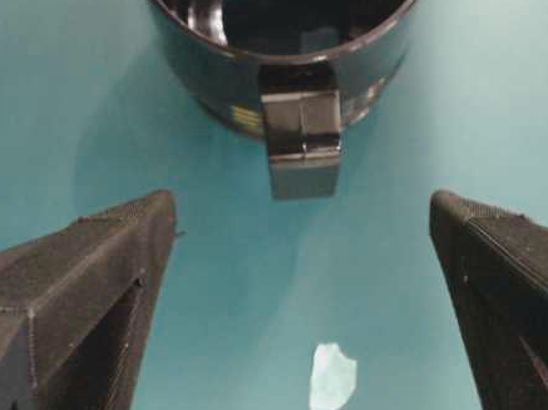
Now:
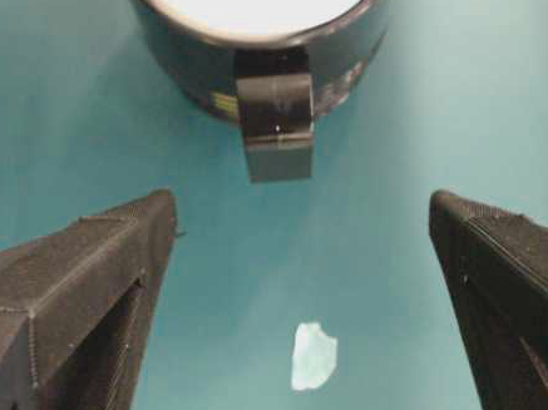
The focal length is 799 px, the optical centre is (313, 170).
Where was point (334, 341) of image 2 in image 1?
[353, 363]
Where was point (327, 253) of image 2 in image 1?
[347, 271]
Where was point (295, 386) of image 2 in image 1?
[313, 408]
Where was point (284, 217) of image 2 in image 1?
[302, 233]
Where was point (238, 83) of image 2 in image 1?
[263, 99]
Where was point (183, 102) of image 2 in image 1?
[200, 112]
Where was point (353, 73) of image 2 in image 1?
[375, 88]
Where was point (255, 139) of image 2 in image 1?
[280, 158]
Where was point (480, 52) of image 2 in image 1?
[505, 64]
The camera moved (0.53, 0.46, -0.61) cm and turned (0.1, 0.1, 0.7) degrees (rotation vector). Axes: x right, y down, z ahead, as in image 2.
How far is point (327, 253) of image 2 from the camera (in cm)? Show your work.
In image 1: (347, 271)
Lens distortion: small
With the camera's turn undone = (347, 271) rotated by (-0.1, -0.1, -0.7) degrees = (347, 272)
Shift in x = 347 - 327 = 20 px
Pixels from centre = 347 - 313 = 34 px
Depth = (focal length * move right - pixels from centre * move ahead) / shift = (799 * 0.53 - 34 * (-0.61)) / 20 = (423.47 - (-20.74)) / 20 = 444.21 / 20 = 22.2 cm
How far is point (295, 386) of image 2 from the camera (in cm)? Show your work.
In image 1: (313, 408)
Lens distortion: small
With the camera's turn undone = (313, 408) rotated by (-0.1, -0.1, -0.7) degrees = (315, 410)
Shift in y = 410 - 386 = 24 px
Pixels from centre = 410 - 170 = 240 px
Depth = (focal length * move down - pixels from centre * move ahead) / shift = (799 * 0.46 - 240 * (-0.61)) / 24 = (367.54 - (-146.4)) / 24 = 513.94 / 24 = 21.4 cm
